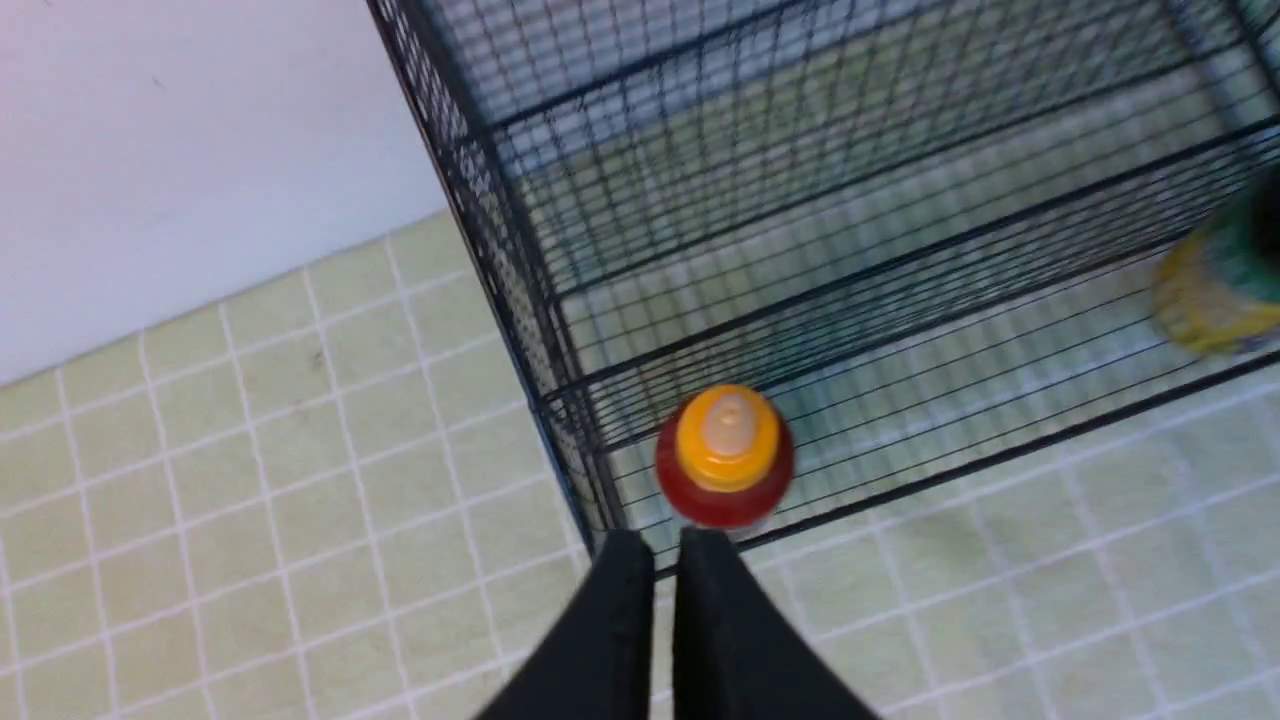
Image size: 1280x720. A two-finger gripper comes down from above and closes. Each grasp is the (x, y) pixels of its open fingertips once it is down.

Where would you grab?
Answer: [[644, 468], [809, 444]]

